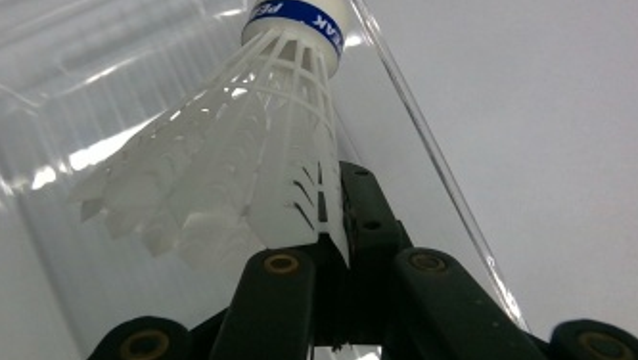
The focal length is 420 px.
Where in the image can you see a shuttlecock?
(240,146)

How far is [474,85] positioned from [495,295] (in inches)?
3.84

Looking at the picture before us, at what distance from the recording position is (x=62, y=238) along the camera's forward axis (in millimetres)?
173

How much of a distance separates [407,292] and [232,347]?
30mm

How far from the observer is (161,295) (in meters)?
0.17

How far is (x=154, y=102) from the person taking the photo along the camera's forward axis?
0.18 metres

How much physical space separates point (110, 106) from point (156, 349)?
0.15 m

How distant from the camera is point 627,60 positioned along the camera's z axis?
21.0cm

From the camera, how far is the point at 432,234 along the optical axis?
0.19 m

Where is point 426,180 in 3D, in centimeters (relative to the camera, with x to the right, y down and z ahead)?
(4.8, 0.0, 19.4)

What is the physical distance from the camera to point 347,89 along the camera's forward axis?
193 millimetres

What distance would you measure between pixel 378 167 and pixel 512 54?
0.09m

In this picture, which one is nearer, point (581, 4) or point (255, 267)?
point (255, 267)

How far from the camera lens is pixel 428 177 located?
194 mm

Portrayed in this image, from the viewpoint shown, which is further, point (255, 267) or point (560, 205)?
point (560, 205)

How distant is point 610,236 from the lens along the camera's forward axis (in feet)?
0.66

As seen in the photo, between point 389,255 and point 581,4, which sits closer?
point 389,255

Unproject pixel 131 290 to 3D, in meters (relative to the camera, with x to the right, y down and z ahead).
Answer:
(-0.081, 0.048, 0.174)
